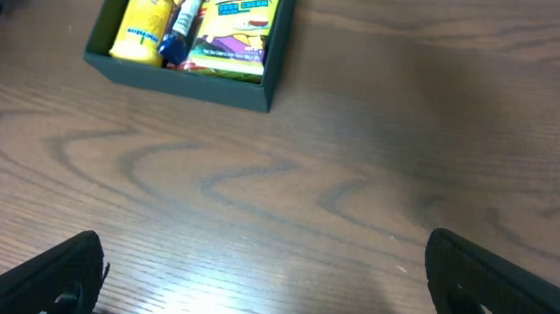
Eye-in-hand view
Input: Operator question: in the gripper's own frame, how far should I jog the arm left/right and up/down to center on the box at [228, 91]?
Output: left: 3 cm, then down: 3 cm
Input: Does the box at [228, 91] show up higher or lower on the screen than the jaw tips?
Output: higher
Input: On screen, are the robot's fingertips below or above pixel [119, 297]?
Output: above
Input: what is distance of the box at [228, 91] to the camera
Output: approximately 35 cm
